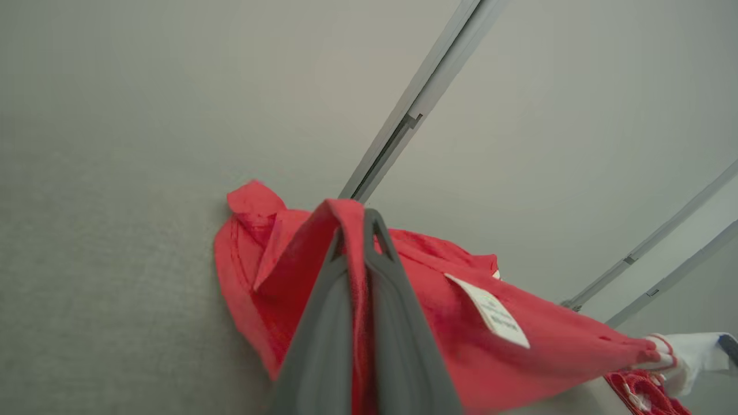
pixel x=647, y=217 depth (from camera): 99.2 centimetres
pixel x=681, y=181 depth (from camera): 92.6 centimetres
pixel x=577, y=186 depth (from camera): 80.4 centimetres
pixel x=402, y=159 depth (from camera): 62.7 centimetres
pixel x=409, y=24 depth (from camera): 48.6 centimetres
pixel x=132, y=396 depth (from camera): 13.2 centimetres
